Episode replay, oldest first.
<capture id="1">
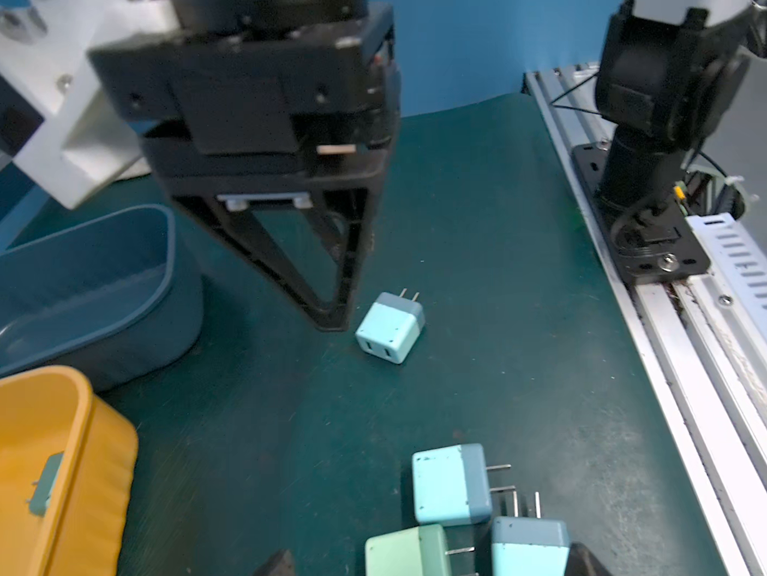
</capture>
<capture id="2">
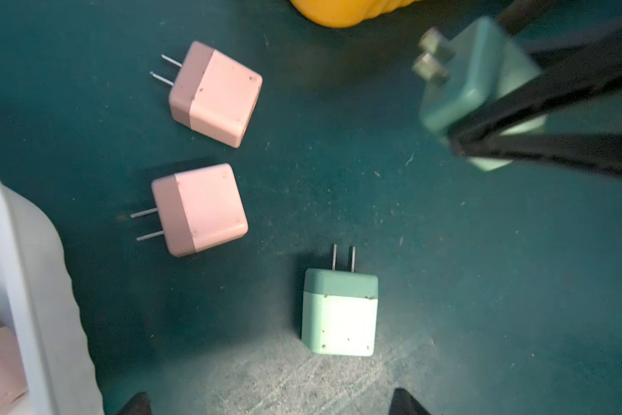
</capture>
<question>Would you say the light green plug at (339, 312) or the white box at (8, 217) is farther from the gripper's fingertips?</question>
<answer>the white box</answer>
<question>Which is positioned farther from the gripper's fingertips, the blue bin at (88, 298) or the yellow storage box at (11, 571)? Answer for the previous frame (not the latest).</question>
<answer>the blue bin</answer>
